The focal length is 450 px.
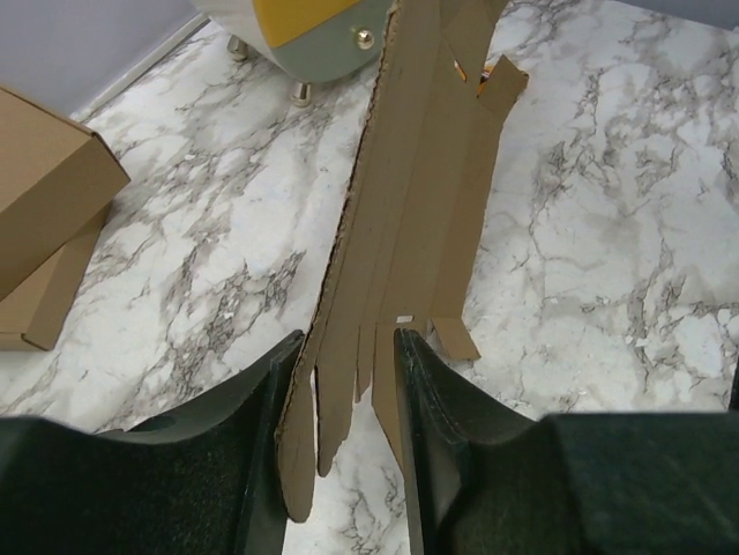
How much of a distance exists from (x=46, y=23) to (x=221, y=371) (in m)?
0.433

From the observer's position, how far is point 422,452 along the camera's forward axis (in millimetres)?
91

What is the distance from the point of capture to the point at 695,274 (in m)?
0.411

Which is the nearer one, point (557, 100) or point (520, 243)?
point (520, 243)

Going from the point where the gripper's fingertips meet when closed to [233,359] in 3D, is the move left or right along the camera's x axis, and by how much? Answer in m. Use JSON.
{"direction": "left", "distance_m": 0.111}

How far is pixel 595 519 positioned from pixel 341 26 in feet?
1.727

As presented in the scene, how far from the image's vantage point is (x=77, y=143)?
377 mm

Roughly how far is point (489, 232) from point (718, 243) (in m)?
0.219

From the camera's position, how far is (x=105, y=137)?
51.5 cm

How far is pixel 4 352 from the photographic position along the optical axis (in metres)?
0.390

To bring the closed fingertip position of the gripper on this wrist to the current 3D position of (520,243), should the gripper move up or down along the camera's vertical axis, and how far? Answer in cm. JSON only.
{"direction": "up", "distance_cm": 5.7}

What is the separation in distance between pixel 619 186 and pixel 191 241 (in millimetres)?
436

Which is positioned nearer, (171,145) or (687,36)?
(171,145)

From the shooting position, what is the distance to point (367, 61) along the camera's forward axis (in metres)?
0.564

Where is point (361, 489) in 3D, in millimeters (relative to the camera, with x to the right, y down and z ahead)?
(-9, 151, 332)

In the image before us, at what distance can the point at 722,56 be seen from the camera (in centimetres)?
55.8

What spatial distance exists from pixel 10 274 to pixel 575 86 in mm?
613

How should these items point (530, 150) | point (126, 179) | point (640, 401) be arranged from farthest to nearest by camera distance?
1. point (530, 150)
2. point (126, 179)
3. point (640, 401)

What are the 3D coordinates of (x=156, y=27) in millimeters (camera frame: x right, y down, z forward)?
(-288, -339, 594)

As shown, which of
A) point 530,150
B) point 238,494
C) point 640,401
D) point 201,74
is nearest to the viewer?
point 238,494

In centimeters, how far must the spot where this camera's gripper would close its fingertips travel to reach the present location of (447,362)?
24.2

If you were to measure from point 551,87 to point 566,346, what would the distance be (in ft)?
1.085

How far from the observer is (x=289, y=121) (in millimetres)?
518

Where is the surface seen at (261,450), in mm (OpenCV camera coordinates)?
(-22, 33, 89)

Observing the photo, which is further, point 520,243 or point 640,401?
point 520,243

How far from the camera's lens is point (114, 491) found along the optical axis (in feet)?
0.146

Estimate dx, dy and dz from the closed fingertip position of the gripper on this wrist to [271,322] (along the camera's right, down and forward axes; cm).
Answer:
(-8.2, 1.5, 24.9)
